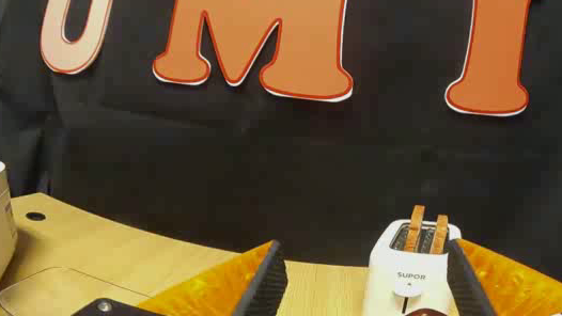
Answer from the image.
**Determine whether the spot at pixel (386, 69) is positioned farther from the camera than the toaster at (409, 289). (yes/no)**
Yes.

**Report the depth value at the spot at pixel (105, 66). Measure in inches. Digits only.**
23.4

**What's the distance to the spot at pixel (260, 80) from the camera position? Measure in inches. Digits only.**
20.6

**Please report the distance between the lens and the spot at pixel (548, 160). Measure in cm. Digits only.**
47.7

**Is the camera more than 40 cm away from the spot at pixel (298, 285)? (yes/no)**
Yes.

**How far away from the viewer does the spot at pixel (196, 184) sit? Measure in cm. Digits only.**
62.8

